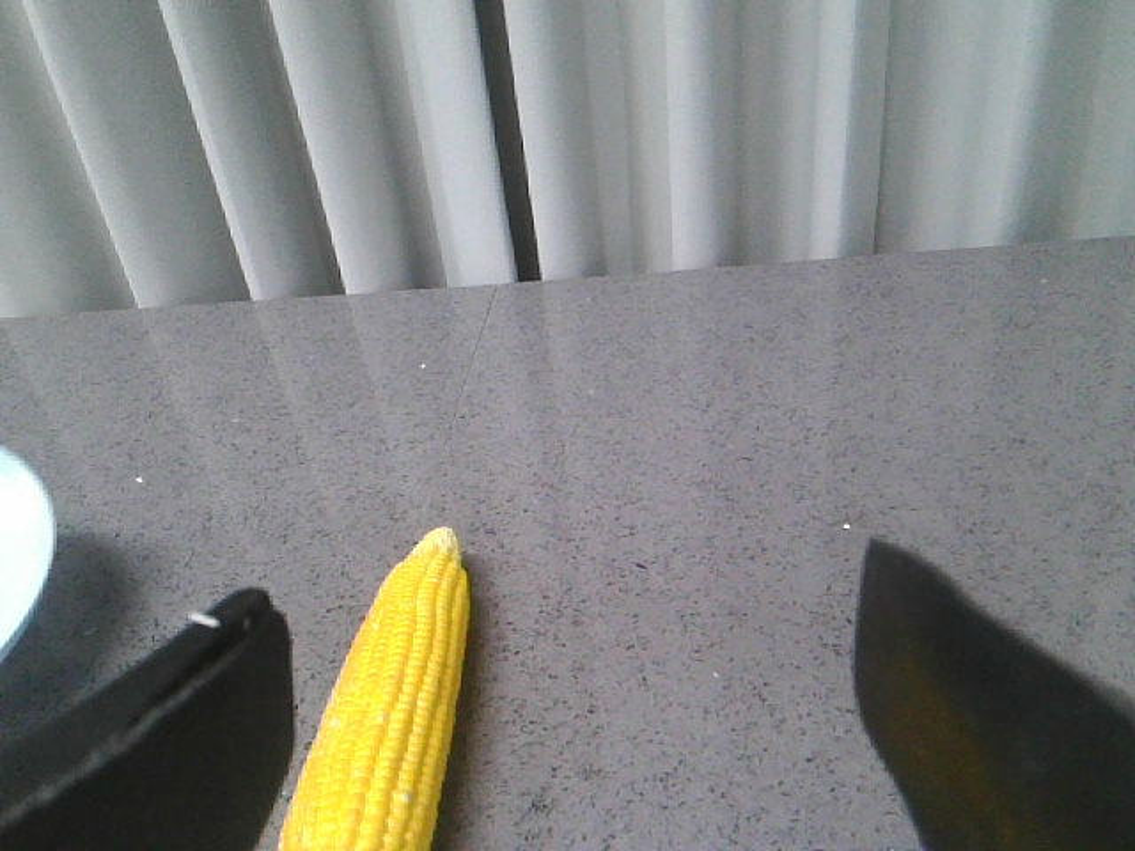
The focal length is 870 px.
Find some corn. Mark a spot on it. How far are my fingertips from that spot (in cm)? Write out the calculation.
Where the fingertips would meet: at (584, 644), depth ≈ 11.7 cm
Corn: at (367, 789), depth ≈ 29.5 cm
Forward = object depth - fingertip depth = 29.5 - 11.7 = 17.8 cm
Right of the fingertips ≈ -6.8 cm
Down from the fingertips ≈ 9.7 cm
Straight-line distance = √(forward² + right² + down²) = √(17.8² + (-6.8)² + 9.7²) = 21.4 cm
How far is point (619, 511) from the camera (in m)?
0.48
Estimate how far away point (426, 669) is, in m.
0.34
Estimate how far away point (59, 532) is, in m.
0.51
